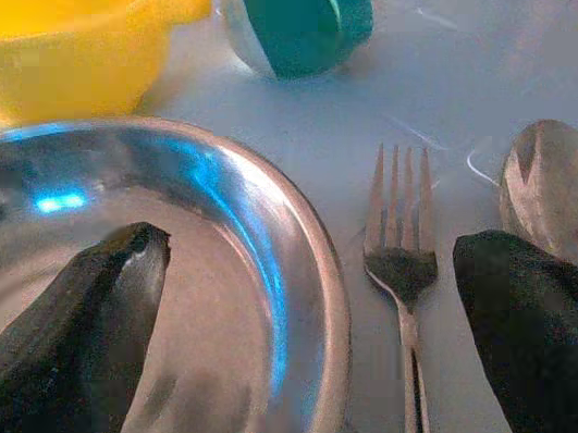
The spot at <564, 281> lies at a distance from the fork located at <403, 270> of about 6.7cm.
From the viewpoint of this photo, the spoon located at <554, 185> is 14.7cm away.
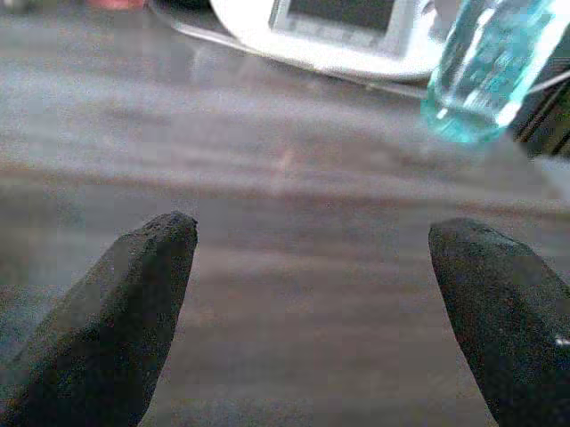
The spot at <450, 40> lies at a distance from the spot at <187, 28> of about 21.8cm.
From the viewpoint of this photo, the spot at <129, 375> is 6.3cm away.
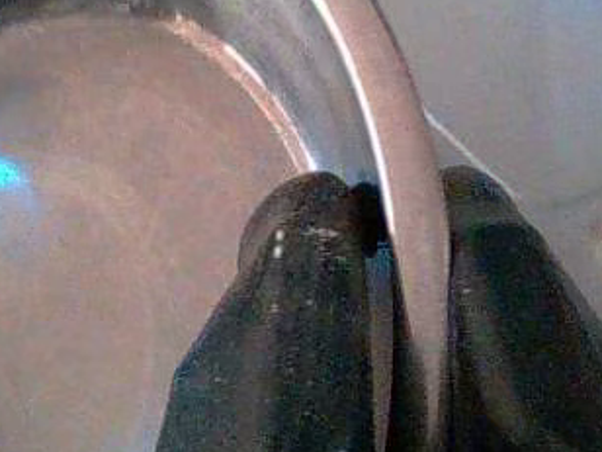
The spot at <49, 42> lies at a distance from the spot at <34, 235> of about 3.6cm.
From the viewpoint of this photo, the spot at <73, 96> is 14.4cm away.
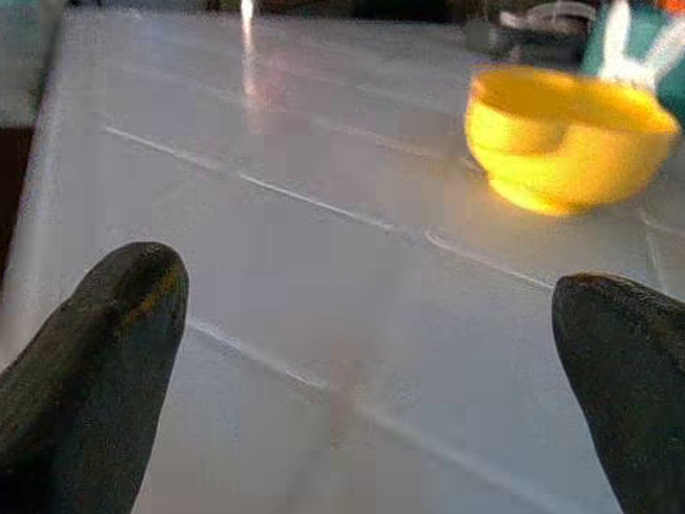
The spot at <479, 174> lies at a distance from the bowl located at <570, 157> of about 6.7cm.
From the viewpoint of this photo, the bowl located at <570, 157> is 26.1cm away.
